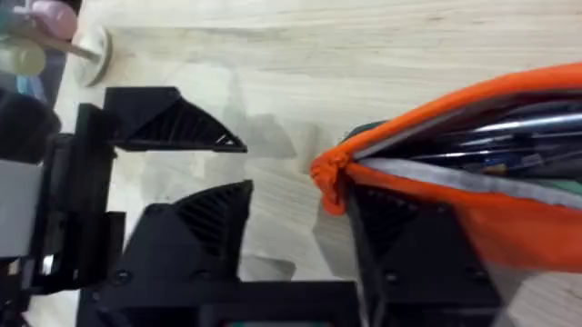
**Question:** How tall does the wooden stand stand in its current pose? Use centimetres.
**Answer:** 2 cm.

